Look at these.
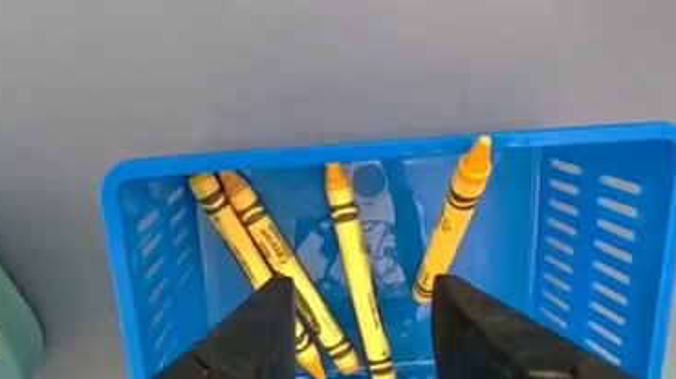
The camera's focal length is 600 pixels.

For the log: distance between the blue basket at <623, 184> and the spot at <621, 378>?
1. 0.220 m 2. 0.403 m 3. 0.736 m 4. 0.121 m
4. 0.121 m
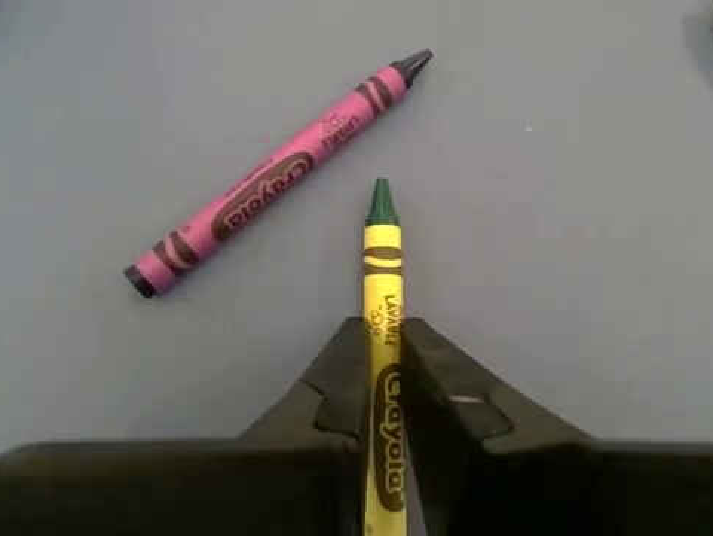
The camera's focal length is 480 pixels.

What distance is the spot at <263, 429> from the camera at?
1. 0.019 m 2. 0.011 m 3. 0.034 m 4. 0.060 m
4. 0.060 m
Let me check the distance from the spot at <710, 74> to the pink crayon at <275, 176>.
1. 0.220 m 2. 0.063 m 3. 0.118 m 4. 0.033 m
3. 0.118 m
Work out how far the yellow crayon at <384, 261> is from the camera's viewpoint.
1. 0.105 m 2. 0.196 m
1. 0.105 m
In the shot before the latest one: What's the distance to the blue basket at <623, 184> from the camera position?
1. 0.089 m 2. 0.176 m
2. 0.176 m
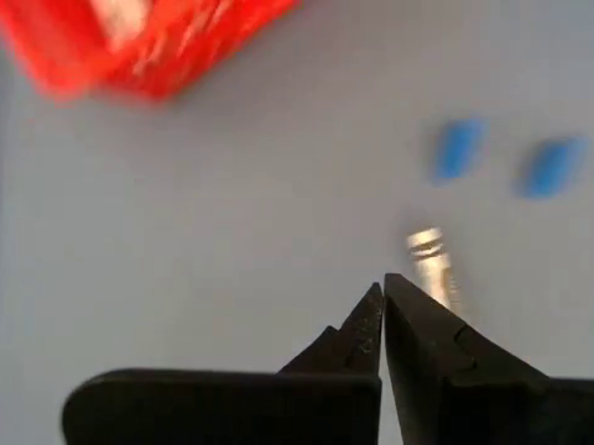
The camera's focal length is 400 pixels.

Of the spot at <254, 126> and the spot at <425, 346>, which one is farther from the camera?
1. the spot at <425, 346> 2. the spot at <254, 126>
2. the spot at <254, 126>
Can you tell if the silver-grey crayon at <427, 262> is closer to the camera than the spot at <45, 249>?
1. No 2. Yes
2. Yes
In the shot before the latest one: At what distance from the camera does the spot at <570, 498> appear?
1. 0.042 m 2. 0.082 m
1. 0.042 m
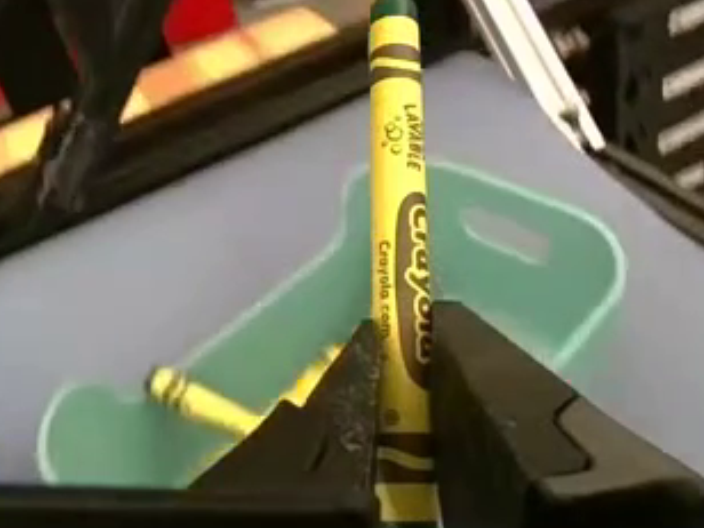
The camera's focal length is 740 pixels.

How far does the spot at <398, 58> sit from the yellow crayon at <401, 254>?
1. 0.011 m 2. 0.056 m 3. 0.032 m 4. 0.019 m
3. 0.032 m
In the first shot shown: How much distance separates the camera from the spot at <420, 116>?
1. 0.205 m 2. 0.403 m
1. 0.205 m
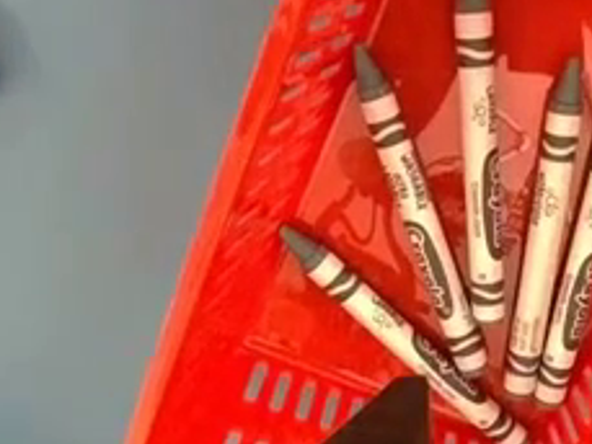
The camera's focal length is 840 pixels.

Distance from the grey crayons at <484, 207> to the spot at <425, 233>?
0.016 m
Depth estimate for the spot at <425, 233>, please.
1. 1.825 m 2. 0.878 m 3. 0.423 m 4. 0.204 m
4. 0.204 m
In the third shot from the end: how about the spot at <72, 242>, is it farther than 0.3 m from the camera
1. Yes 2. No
2. No
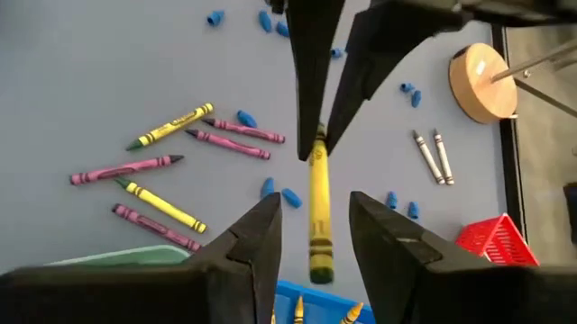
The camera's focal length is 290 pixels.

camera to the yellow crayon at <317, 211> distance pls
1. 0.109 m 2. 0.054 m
1. 0.109 m
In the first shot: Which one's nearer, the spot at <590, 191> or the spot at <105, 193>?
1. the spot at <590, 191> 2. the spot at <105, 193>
2. the spot at <105, 193>
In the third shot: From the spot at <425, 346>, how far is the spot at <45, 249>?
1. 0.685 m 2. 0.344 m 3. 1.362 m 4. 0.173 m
4. 0.173 m
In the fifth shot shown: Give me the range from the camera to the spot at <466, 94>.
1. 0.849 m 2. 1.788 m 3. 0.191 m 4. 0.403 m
3. 0.191 m
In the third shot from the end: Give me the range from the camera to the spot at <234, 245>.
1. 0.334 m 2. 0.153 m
1. 0.334 m
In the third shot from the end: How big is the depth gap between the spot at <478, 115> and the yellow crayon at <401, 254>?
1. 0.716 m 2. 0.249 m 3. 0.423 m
2. 0.249 m
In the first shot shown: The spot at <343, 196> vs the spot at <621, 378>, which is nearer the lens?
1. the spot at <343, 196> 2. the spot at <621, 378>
2. the spot at <621, 378>
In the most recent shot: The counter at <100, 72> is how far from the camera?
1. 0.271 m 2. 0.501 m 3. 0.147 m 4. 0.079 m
1. 0.271 m
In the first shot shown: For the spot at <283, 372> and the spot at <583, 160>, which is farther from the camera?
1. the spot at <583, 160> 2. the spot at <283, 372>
1. the spot at <583, 160>
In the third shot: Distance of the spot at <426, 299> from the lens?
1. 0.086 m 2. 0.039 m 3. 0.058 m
1. 0.086 m
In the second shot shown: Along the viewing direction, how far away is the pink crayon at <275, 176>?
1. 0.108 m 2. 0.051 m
1. 0.108 m
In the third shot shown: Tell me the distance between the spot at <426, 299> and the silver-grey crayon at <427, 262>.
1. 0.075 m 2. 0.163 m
1. 0.075 m
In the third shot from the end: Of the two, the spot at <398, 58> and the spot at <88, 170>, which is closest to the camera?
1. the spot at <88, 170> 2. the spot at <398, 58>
2. the spot at <398, 58>
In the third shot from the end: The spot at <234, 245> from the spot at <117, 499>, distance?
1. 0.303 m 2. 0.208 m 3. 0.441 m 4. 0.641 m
1. 0.303 m
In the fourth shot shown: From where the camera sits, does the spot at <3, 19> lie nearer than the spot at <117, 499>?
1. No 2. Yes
1. No
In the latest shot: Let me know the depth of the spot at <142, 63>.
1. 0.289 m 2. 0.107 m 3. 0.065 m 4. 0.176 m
1. 0.289 m
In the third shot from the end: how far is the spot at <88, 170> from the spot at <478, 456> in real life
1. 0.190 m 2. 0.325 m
2. 0.325 m
